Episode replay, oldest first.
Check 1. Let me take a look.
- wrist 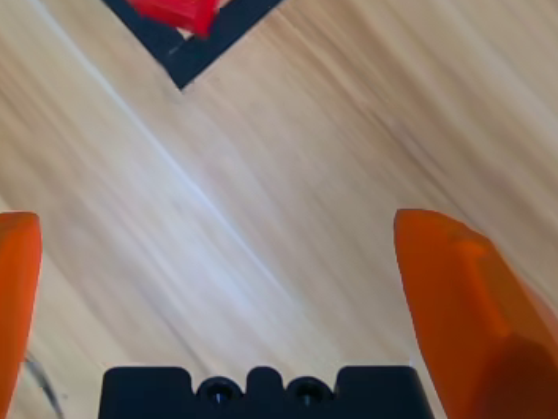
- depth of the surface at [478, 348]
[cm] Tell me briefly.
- 11.9 cm from the camera.
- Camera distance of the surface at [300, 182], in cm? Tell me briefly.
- The surface at [300, 182] sits about 33.5 cm away.
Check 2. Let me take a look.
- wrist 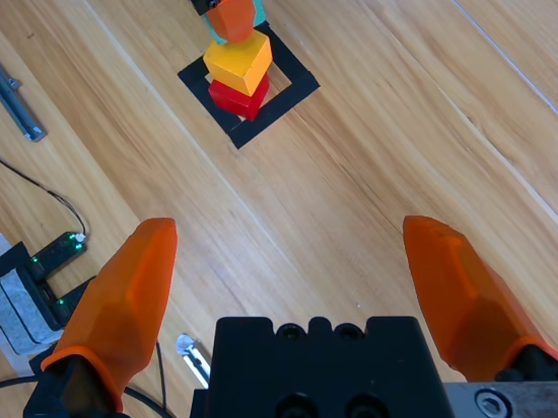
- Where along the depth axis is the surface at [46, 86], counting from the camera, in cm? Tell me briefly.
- Its depth is about 40.8 cm.
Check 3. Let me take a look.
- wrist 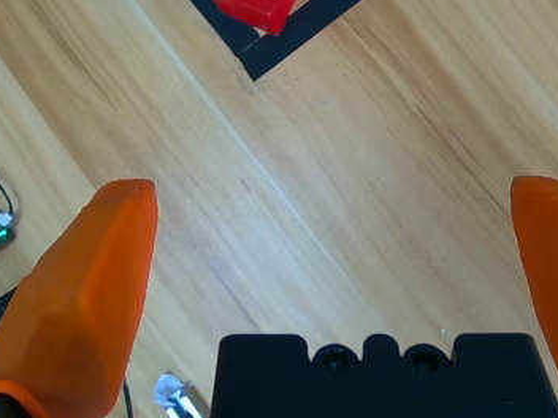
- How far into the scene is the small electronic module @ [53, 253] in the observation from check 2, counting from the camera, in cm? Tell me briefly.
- 37.6 cm, roughly.
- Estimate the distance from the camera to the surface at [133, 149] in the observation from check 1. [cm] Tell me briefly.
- I'd estimate 33.7 cm.
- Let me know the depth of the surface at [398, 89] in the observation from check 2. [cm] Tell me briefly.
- 38.4 cm or so.
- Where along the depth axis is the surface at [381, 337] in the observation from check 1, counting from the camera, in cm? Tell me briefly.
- It's 33.7 cm away.
